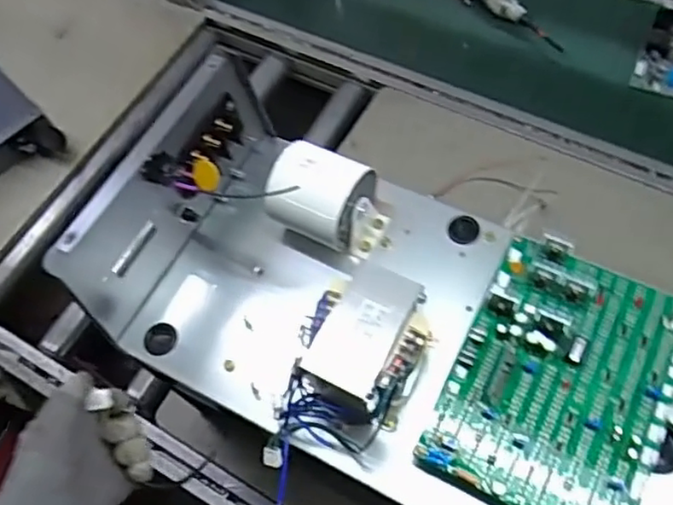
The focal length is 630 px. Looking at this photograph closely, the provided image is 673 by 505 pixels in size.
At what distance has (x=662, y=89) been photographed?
898 mm

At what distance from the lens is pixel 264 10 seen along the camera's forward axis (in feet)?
3.559

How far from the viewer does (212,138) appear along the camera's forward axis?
554 mm

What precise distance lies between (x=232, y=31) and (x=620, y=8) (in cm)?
62.7

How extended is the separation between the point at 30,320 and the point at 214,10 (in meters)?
0.586

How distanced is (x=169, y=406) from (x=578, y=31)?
79.8 cm

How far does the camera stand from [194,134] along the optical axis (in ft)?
1.776

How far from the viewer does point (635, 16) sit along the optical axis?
951 millimetres

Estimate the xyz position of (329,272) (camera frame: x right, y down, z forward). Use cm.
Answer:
(-0.6, 1.8, 57.8)

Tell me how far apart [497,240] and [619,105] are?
19.41 inches

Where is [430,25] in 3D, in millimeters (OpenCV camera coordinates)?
(155, -374, 1034)

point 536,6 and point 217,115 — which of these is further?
point 536,6

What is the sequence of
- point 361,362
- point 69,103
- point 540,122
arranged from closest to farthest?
point 361,362 < point 540,122 < point 69,103

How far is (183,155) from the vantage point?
1.752 ft

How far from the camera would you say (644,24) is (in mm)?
942

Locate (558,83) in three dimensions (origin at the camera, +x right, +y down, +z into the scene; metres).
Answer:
(0.340, -0.259, 0.954)

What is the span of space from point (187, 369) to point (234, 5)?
2.395ft

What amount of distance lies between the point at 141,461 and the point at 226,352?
4.76 inches

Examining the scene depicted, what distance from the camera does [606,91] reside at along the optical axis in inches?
36.52

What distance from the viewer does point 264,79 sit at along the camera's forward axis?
1039 millimetres

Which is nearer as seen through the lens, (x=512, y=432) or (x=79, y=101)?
(x=512, y=432)

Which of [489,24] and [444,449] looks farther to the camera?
[489,24]

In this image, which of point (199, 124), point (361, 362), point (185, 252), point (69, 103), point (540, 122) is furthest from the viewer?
point (69, 103)
